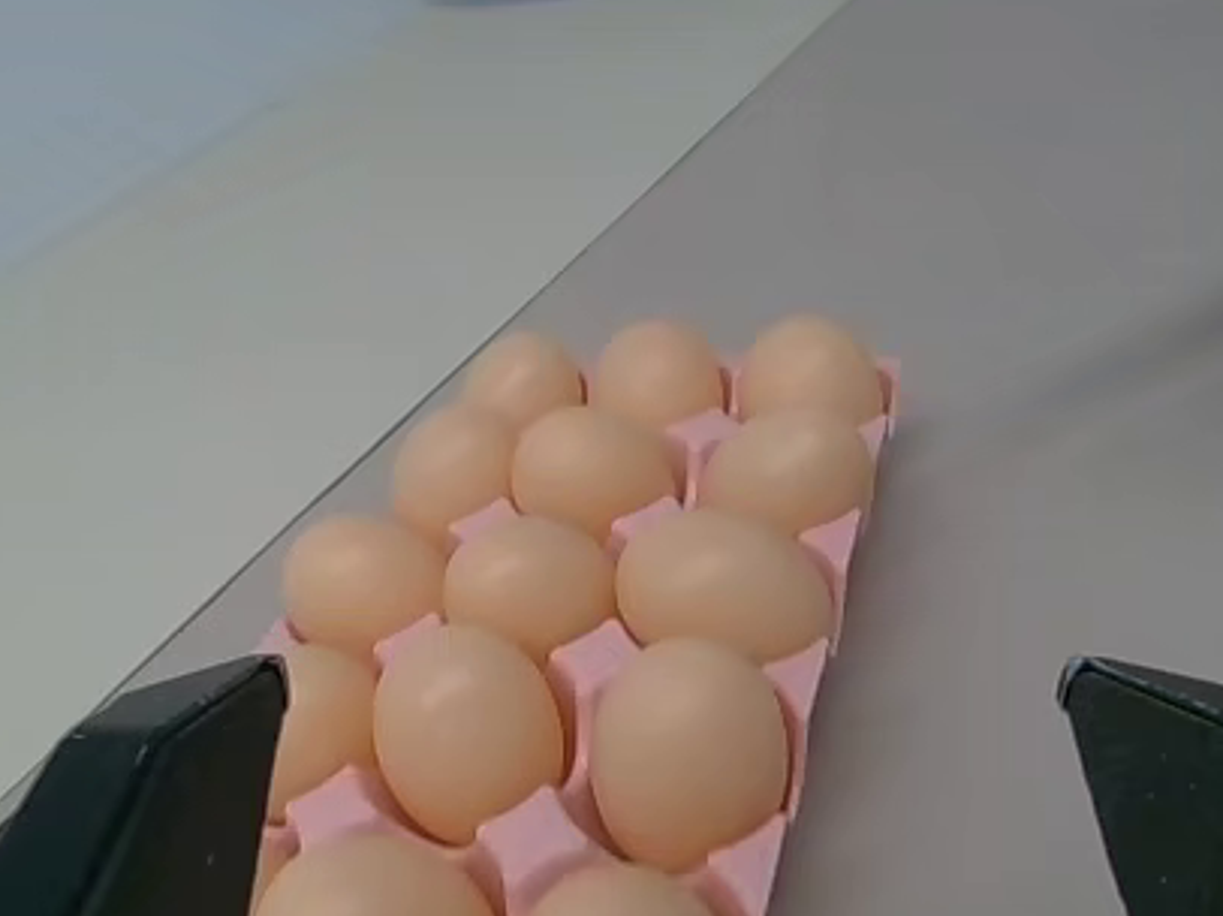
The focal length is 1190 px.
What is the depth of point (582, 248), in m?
0.500
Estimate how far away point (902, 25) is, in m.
0.631
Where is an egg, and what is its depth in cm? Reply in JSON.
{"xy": [688, 724], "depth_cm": 21.1}
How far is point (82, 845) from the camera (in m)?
0.067
